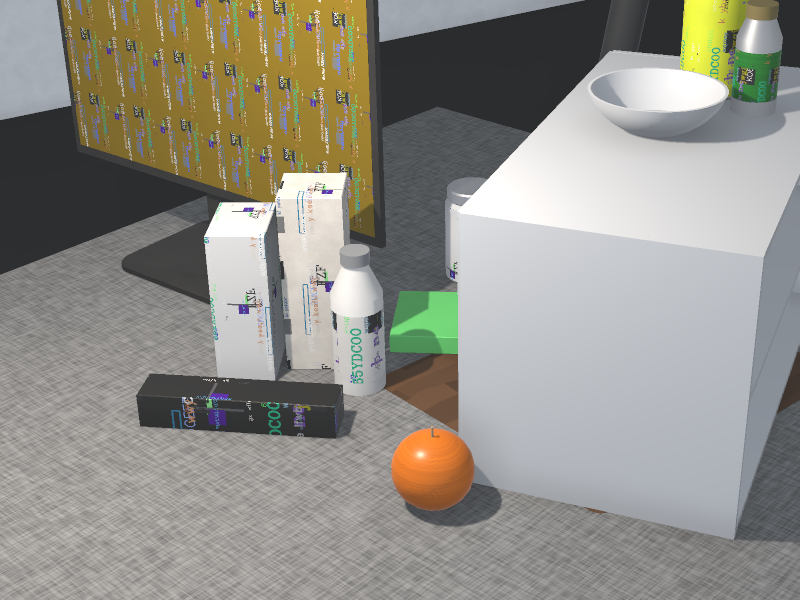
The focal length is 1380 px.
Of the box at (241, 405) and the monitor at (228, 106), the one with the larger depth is the monitor.
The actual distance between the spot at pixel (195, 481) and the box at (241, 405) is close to 10 cm.
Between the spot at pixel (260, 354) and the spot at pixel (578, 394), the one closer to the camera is the spot at pixel (578, 394).
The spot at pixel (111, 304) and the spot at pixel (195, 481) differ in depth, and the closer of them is the spot at pixel (195, 481).
